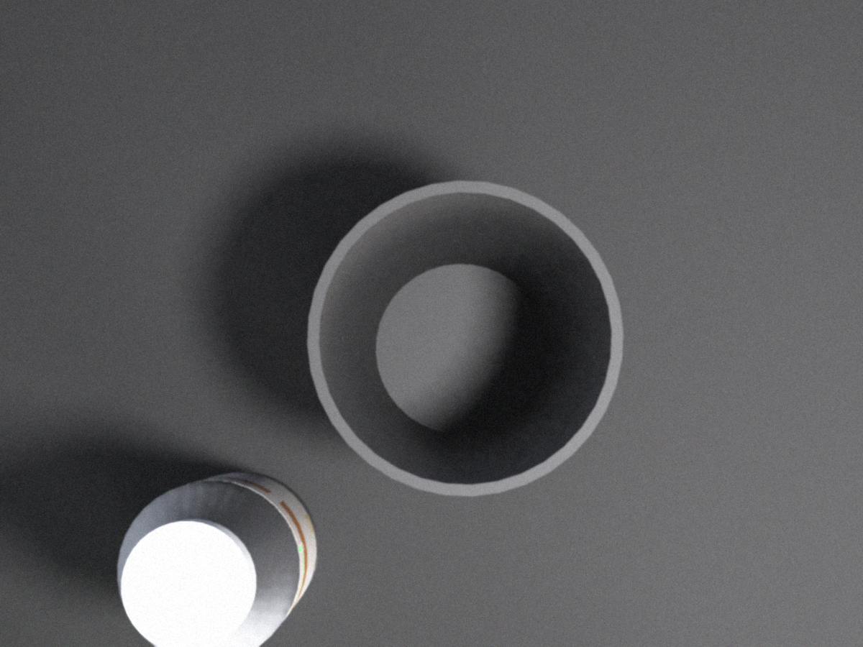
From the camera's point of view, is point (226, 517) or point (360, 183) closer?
point (226, 517)

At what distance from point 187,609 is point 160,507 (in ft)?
0.14

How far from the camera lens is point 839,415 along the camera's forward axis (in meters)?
0.61

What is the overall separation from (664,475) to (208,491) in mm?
164

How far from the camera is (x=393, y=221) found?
0.54 metres

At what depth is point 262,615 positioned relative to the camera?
1.643ft

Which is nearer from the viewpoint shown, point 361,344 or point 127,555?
point 127,555

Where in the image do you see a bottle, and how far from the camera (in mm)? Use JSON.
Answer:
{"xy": [218, 561], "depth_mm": 472}

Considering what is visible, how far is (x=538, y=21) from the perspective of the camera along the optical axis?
62.1 cm

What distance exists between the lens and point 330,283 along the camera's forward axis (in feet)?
1.73

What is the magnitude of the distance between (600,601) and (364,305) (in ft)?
0.39

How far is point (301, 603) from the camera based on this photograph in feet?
2.01

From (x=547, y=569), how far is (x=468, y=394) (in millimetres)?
58

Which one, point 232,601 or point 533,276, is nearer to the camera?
point 232,601

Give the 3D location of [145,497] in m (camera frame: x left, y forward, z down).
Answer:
(0.086, 0.614, 0.052)

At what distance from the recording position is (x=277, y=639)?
0.61 meters

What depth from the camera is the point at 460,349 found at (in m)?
0.61

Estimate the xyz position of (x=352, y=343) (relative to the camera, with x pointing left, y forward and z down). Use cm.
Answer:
(2.2, 57.3, 0.6)
